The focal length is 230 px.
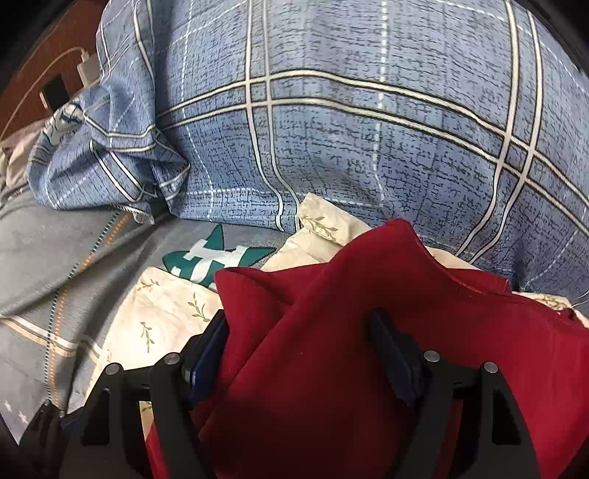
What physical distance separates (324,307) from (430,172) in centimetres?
8.5

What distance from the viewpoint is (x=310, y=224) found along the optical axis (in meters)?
0.147

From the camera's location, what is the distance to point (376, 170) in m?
0.110

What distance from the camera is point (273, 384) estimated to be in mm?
73

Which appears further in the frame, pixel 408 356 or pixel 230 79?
pixel 230 79

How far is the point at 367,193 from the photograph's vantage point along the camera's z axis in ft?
0.395

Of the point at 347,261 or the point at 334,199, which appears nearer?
the point at 347,261

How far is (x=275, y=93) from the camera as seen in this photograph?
103 millimetres

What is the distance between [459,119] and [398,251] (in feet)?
0.249

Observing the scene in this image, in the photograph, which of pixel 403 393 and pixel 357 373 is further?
pixel 357 373

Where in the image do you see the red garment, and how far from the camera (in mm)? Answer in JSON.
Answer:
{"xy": [331, 279], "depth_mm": 96}

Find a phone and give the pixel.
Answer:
(55, 94)

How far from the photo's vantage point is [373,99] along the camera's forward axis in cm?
8.9

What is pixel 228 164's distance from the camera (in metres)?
0.161

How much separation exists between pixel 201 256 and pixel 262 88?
0.138 m

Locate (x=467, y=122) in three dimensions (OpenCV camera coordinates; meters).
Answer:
(0.080, -0.061, 0.072)

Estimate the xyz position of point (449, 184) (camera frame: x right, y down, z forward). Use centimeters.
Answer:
(7.9, -3.5, 9.6)

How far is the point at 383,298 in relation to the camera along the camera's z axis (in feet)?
0.349

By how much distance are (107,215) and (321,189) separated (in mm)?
203

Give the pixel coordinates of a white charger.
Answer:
[88, 68]

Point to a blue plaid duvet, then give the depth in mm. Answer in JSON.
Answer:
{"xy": [368, 129], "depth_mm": 99}
